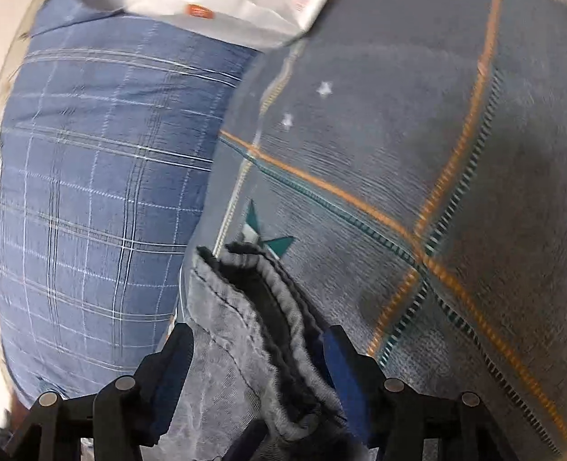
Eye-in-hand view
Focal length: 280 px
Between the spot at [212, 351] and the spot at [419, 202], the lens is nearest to the spot at [419, 202].
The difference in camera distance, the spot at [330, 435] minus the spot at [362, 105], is -1.9 inches.
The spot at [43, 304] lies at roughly 16.7 inches from the camera.
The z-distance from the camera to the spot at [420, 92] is 5.9 inches.
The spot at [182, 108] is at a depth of 15.6 inches.
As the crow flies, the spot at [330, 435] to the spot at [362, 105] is 9.1 inches.
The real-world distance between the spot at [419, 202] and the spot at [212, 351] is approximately 8.5 inches.
